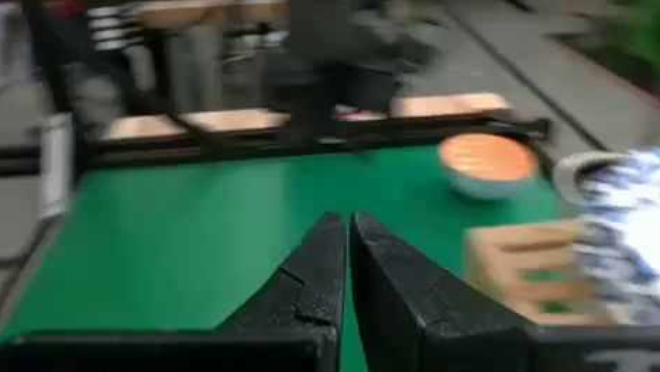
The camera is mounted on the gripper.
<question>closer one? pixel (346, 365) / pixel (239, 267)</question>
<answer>pixel (346, 365)</answer>
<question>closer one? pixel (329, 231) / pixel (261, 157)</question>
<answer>pixel (329, 231)</answer>
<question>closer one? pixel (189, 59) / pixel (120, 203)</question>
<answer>pixel (120, 203)</answer>
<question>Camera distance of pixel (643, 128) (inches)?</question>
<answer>100.5</answer>
